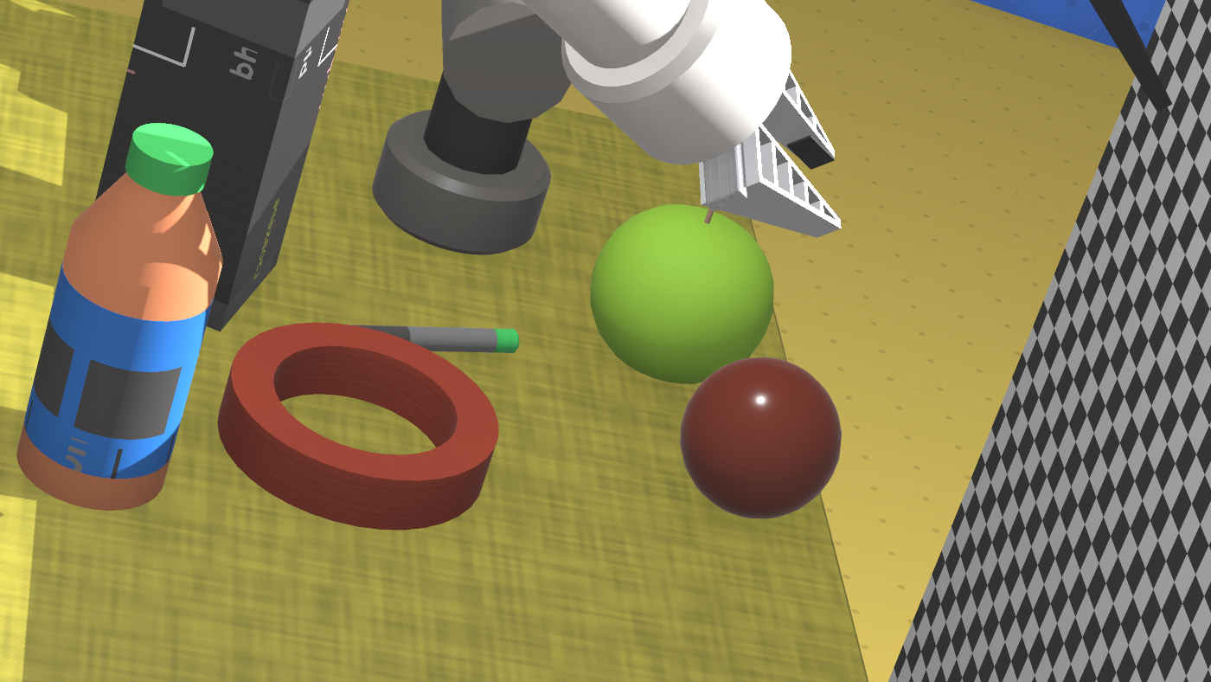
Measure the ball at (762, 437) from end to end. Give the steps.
True size ≈ 6.6 cm
Edge pixels: (680, 437), (841, 437)
Apparent size = 841 - 680 = 161 px
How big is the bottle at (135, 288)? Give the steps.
True size ≈ 15.2 cm
Edge pixels: (81, 506), (176, 125)
Apparent size = √((176 - 81)² + (506 - 125)²) = 393 px
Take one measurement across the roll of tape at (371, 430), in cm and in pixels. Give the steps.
True size ≈ 10.9 cm
Edge pixels: (226, 382), (487, 469)
Apparent size = √((487 - 226)² + (469 - 382)²) = 275 px
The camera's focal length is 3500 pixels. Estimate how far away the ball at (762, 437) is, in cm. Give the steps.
Depth = focal length · true size / apparent size = 3500 · 6.6 / 161 = 143.5 cm
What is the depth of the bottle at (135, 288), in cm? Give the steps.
Depth = focal length · true size / apparent size = 3500 · 15.2 / 393 = 135.4 cm
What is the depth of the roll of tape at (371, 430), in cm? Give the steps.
Depth = focal length · true size / apparent size = 3500 · 10.9 / 275 = 138.7 cm
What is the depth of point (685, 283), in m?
1.485
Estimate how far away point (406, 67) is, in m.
3.300
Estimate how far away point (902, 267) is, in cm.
324.3
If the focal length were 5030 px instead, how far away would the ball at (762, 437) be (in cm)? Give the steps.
Depth = focal length · true size / apparent size = 5030 · 6.6 / 161 = 206.2 cm
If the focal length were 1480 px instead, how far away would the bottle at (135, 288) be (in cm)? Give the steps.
Depth = focal length · true size / apparent size = 1480 · 15.2 / 393 = 57.2 cm
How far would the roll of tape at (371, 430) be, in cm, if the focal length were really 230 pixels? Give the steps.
Depth = focal length · true size / apparent size = 230 · 10.9 / 275 = 9.1 cm
